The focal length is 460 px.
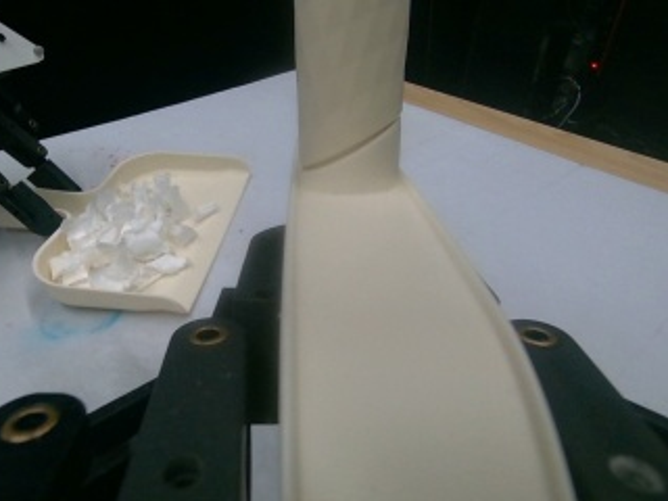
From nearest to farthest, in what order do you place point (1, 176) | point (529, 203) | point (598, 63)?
point (1, 176)
point (529, 203)
point (598, 63)

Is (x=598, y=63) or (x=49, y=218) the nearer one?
(x=49, y=218)

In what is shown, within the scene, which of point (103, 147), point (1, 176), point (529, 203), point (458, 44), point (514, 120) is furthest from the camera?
point (458, 44)

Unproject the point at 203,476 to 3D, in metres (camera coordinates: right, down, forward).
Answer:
(-0.014, 0.024, 0.047)

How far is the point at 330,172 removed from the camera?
4.41 inches

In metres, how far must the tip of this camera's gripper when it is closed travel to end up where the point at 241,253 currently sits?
0.204

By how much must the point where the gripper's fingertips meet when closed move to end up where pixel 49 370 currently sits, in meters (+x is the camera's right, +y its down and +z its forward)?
(-0.153, 0.057, 0.118)

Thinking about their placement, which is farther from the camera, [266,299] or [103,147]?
[103,147]

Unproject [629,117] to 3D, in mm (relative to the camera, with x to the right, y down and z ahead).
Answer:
(1067, -481, 1691)

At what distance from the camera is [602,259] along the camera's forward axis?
0.971 feet

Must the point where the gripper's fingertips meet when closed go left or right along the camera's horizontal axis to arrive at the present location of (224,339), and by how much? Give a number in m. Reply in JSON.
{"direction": "left", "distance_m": 0.020}

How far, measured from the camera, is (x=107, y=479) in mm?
61

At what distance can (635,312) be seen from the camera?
0.853 feet

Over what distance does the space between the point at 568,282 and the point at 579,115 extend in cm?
179.4

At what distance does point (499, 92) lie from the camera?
5.050 feet

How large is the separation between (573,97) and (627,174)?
61.04 inches

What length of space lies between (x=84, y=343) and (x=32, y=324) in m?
0.040

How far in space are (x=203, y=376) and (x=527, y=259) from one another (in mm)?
274

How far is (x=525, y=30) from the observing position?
4.746 ft

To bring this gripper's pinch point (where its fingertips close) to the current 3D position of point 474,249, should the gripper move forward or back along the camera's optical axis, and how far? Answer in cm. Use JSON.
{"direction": "forward", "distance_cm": 19.4}

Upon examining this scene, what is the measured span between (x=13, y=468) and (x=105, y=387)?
0.640ft

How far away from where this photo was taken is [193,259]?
30.0 centimetres

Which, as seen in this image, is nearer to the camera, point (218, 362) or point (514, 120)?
point (218, 362)

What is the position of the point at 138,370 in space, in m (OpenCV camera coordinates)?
(-0.101, 0.062, 0.230)

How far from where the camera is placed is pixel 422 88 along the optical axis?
1.963ft

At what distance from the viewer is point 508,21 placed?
4.594 feet

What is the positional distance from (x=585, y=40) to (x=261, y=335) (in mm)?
2026
